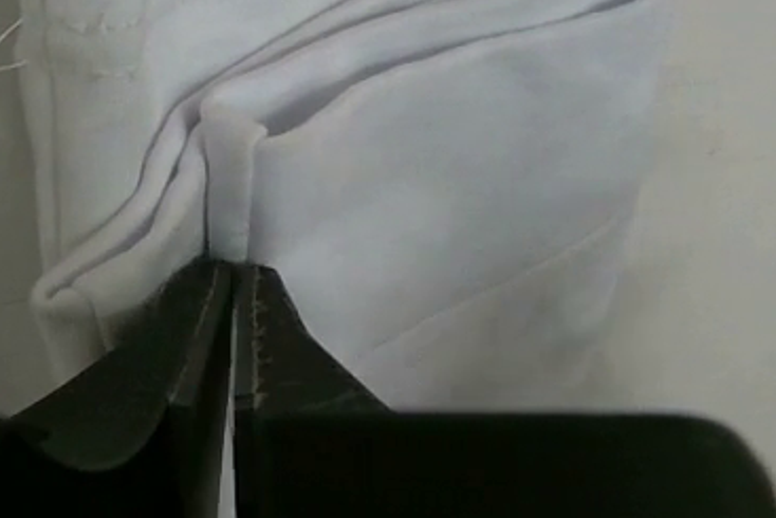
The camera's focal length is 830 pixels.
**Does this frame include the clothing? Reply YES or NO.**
YES.

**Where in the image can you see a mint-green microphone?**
This photo doesn't show any mint-green microphone.

